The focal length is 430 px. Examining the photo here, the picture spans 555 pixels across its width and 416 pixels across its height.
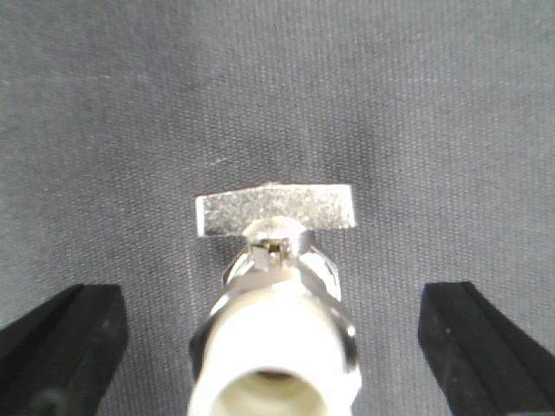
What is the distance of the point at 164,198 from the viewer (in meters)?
0.171

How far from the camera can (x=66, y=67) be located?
16.5cm

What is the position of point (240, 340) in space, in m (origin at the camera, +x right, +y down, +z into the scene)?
(-0.006, 0.032, 0.091)

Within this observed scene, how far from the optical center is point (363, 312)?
0.175 meters

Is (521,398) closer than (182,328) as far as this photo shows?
Yes

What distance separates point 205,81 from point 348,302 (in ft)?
0.341

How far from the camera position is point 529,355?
7.6cm

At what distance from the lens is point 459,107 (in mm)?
160

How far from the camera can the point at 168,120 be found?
16.6 cm

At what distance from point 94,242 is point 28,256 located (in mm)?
29

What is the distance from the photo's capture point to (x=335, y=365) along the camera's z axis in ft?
0.298

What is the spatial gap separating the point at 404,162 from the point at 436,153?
0.012 metres

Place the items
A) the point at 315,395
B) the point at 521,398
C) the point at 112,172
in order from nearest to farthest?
the point at 521,398, the point at 315,395, the point at 112,172

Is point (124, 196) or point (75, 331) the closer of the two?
point (75, 331)

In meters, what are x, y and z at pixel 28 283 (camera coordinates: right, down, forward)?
(-0.099, 0.039, 0.180)

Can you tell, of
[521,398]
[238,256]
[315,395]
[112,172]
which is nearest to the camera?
[521,398]

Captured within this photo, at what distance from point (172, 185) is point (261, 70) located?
5.6 cm

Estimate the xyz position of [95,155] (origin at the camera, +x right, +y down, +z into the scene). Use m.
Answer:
(-0.068, -0.013, 0.170)

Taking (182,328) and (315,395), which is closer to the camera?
(315,395)

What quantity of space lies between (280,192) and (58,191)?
9.9 cm

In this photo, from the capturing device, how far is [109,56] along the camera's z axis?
0.537 ft

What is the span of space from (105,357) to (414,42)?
0.464 ft

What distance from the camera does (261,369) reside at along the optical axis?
0.295 ft
